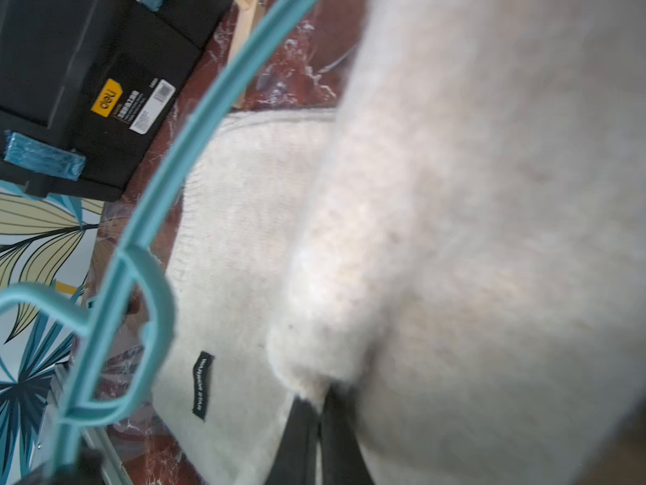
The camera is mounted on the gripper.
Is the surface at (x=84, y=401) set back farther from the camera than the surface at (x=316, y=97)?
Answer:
nope
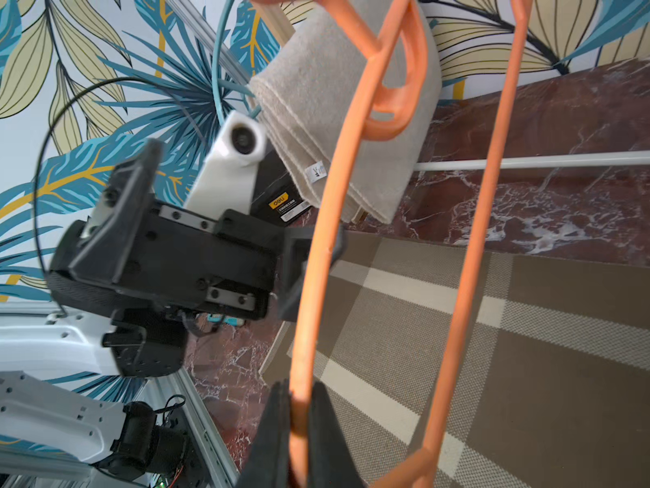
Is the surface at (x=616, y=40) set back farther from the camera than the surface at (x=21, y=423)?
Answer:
yep
